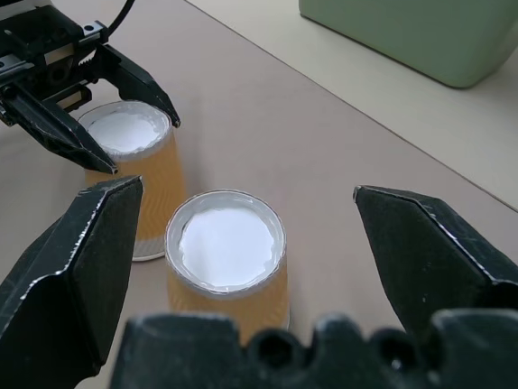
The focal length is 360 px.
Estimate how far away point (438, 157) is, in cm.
29.1
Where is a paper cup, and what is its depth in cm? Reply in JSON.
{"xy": [132, 131], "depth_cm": 20.2}
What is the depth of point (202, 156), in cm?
30.0
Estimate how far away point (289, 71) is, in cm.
39.4
